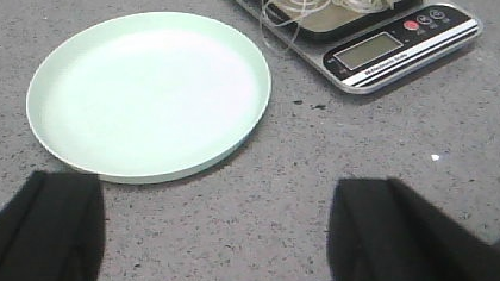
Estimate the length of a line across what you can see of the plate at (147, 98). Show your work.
Physical size ≈ 17.8 cm
Edges: (26, 97), (268, 97)
Size in pixels = 268 − 26 = 242 px
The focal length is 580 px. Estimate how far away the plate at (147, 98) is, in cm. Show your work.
Distance = focal length × physical size / size in pixels = 580 × 17.8 / 242 = 42.7 cm
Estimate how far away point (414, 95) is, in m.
0.450
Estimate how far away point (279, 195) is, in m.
0.383
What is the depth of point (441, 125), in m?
0.425
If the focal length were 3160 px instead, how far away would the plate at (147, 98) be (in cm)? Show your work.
Distance = focal length × physical size / size in pixels = 3160 × 17.8 / 242 = 232.4 cm
